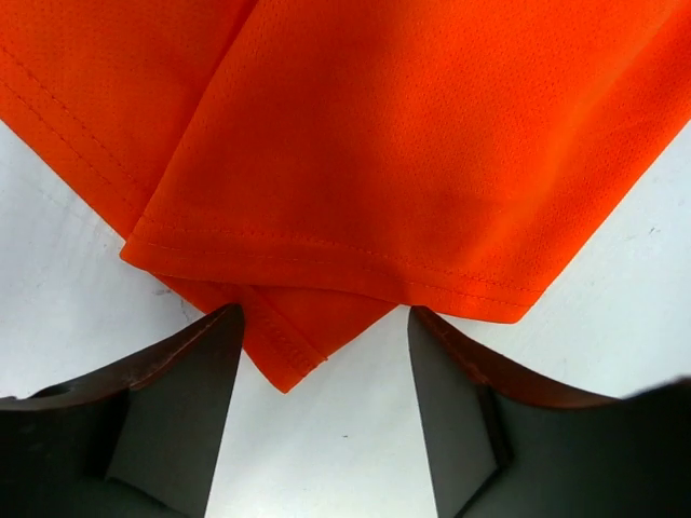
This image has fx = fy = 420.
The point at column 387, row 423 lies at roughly 203 mm from the camera.
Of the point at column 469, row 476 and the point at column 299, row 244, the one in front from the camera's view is the point at column 469, row 476.
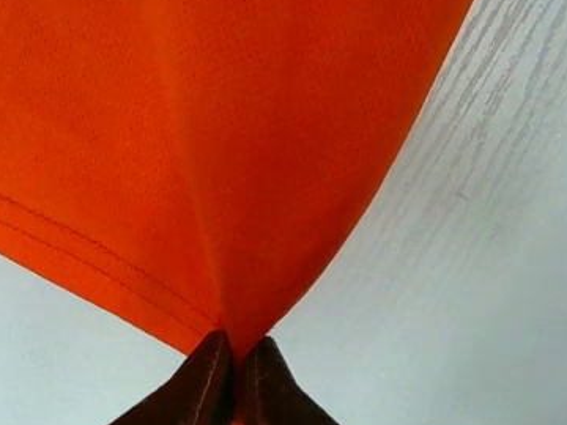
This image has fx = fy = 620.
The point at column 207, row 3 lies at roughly 157 mm from the camera.
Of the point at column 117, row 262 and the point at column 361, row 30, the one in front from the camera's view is the point at column 361, row 30.
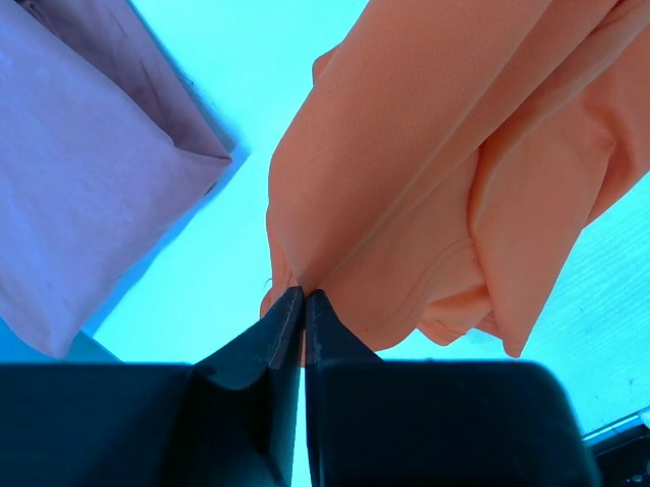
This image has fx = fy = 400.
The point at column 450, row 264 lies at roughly 248 mm from the camera.
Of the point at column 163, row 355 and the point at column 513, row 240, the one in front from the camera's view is the point at column 513, row 240.
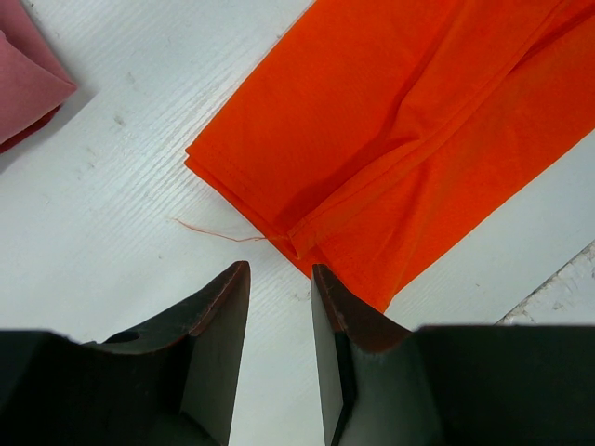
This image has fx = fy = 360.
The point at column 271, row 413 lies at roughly 314 mm from the camera.
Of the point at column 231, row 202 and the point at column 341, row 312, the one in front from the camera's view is the point at column 341, row 312.
